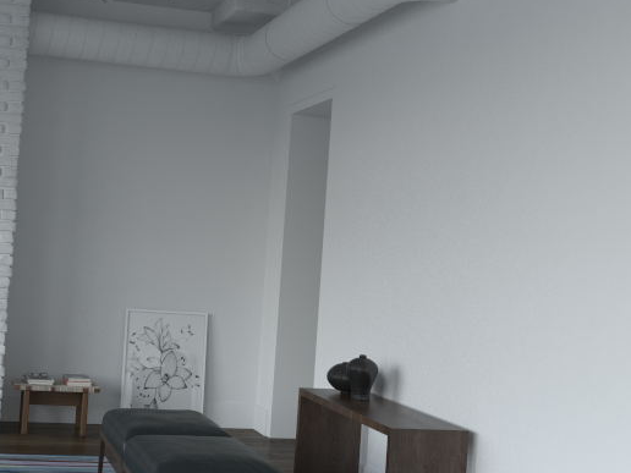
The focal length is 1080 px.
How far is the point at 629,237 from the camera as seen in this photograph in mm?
4014

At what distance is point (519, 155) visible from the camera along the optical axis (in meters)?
4.82

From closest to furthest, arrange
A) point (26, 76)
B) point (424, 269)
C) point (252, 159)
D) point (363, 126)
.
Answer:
1. point (424, 269)
2. point (363, 126)
3. point (26, 76)
4. point (252, 159)

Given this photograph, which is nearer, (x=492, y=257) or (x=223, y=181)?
(x=492, y=257)

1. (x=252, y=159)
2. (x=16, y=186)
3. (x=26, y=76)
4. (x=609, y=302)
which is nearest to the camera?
(x=609, y=302)

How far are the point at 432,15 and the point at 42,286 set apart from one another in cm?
378

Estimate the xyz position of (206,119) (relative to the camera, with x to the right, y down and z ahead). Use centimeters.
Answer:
(-85, -92, 840)

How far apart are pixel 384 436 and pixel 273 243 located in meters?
2.68

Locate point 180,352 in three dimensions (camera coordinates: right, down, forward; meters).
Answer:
(-1.04, 0.89, 8.27)

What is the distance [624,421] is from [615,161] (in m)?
0.94

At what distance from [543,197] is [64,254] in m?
4.47

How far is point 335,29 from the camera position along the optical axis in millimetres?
6346

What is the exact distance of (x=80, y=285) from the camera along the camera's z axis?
26.5 ft

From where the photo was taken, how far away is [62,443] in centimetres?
722

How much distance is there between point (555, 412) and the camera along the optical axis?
4.40 m

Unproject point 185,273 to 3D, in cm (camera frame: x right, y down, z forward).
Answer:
(-101, 28, 834)

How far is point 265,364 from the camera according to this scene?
835 centimetres

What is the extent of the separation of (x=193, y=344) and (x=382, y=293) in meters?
2.53

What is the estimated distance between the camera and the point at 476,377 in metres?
5.06

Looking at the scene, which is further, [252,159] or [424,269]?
[252,159]

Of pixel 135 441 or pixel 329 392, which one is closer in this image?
pixel 135 441

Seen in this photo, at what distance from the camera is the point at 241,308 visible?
27.8ft

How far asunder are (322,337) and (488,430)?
2.35m
